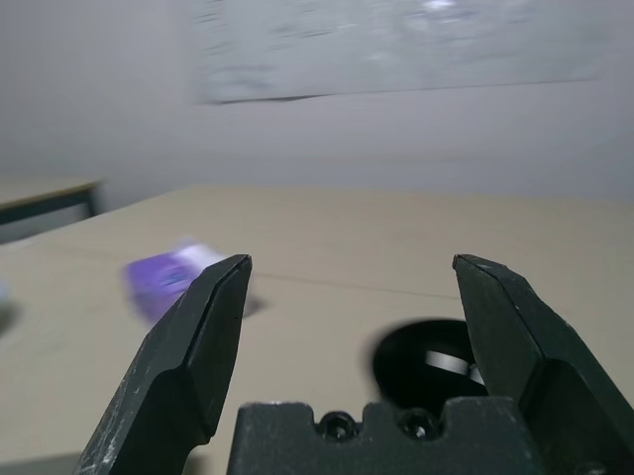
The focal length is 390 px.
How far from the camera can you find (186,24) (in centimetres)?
128.4

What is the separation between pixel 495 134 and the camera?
3.580 ft

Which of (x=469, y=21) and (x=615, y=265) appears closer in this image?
(x=615, y=265)

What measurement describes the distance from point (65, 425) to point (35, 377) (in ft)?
0.297

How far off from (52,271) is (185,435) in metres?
0.661

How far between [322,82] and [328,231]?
641 millimetres

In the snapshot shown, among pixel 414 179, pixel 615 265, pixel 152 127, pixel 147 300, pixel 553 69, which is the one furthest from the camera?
pixel 152 127

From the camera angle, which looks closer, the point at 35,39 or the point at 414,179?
the point at 414,179

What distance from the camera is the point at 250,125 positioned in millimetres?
1331

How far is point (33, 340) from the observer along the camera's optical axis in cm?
42.3

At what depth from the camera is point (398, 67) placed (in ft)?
3.657

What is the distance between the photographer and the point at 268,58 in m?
1.231

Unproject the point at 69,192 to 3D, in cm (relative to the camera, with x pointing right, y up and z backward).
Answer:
(-85.1, 15.1, -134.7)

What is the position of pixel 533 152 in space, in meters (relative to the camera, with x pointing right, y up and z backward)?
(0.612, 0.230, -1.077)

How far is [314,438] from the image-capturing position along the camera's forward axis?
5.9 centimetres

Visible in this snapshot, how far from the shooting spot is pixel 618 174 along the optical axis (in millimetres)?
1035

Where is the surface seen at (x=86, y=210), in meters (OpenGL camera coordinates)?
(-0.895, 0.100, -1.524)

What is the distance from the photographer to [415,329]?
8.73 inches

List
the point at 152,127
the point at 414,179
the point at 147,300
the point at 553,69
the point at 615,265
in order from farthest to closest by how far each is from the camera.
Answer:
the point at 152,127 → the point at 414,179 → the point at 553,69 → the point at 615,265 → the point at 147,300

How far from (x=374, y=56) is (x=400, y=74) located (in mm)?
92

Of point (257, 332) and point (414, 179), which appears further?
point (414, 179)

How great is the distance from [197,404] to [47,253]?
0.764m

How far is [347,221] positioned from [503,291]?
72.6cm
